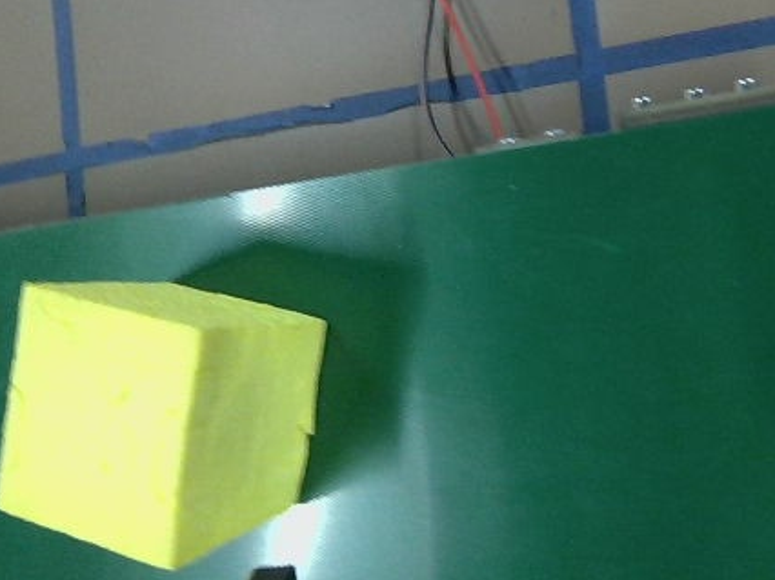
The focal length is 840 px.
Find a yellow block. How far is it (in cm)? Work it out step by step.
Position in the image: (159, 420)
Edge pixels: (7, 405), (310, 445)
Size in the image = sqrt((310 - 7)**2 + (445 - 405)**2) = 306 px
Physical size ~ 8.4 cm
Distance from the camera = focal length * physical size / size in the image = 840 * 8.4 / 306 = 23.1 cm
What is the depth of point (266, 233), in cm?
27.0
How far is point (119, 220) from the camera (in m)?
0.288
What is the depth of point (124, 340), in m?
0.215
